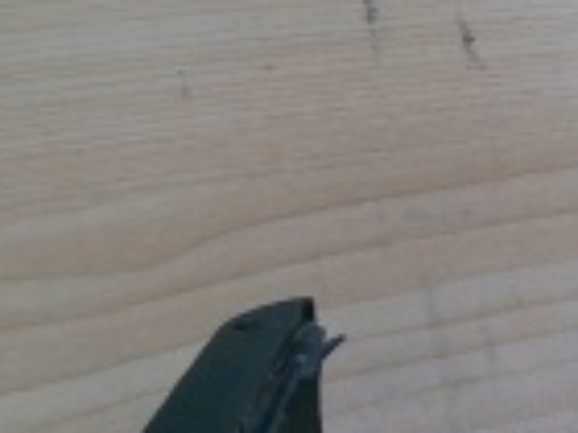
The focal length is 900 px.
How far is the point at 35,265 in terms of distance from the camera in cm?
17.8

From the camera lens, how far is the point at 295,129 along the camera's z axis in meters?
0.19

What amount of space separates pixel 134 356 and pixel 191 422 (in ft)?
0.29

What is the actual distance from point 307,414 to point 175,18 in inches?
5.64

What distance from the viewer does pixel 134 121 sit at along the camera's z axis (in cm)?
19.9

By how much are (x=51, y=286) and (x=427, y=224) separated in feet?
0.23

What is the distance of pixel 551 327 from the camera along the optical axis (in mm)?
156

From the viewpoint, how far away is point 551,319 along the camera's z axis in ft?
0.51

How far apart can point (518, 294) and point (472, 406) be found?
25 mm

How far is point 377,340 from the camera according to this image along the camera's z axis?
15.9 centimetres

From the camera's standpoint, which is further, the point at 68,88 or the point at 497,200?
the point at 68,88

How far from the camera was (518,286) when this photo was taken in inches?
6.37

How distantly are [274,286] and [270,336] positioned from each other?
76 millimetres

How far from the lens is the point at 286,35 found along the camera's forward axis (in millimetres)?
211

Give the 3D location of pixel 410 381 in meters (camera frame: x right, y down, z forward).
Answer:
(0.021, 0.029, 0.153)

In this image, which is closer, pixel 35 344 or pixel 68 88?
pixel 35 344

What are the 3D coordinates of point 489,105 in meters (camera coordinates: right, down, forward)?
(0.043, -0.024, 0.191)

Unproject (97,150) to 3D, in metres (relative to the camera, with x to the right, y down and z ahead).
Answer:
(-0.038, -0.013, 0.195)

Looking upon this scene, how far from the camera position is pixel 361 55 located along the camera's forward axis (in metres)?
0.20
